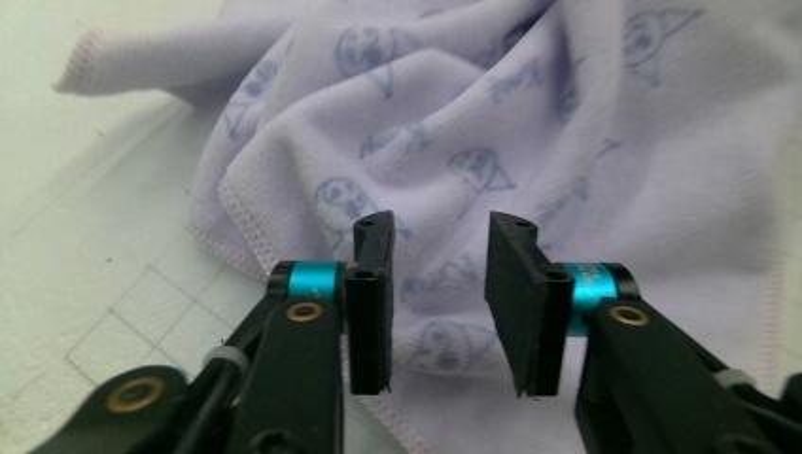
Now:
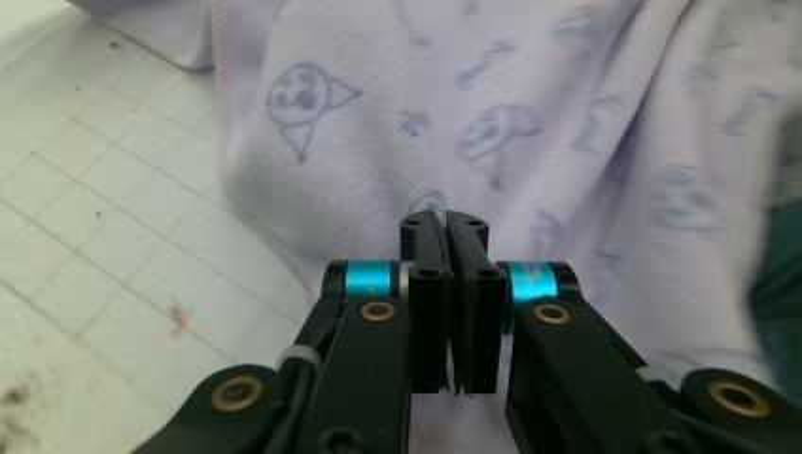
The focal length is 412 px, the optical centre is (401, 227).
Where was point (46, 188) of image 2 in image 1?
[165, 308]
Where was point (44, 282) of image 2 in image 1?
hidden
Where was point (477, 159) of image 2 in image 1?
hidden
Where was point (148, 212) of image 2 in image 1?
hidden
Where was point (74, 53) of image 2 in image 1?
[180, 152]
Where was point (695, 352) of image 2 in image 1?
out of view
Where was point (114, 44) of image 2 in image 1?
hidden
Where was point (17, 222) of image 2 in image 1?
[140, 347]
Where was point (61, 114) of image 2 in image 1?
[173, 222]
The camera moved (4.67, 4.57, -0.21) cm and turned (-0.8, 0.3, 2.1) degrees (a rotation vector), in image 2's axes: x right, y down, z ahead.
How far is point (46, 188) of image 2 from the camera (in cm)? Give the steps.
In image 1: (165, 308)
Lens distortion: small
With the camera's turn undone = (165, 308) rotated by (0.8, -0.3, -2.1) degrees = (166, 311)
Shift in y = 311 - 188 = 123 px
Pixels from centre = 311 - 227 = 84 px
Depth = (focal length · move down - pixels from centre · move ahead) / shift = (412 · 4.57 - 84 · (-0.21)) / 123 = (1882.84 - (-17.64)) / 123 = 1900.48 / 123 = 15.5 cm
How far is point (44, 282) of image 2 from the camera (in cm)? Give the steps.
In image 1: hidden, so can't triangulate
Depth by eye ≈ 13.7 cm
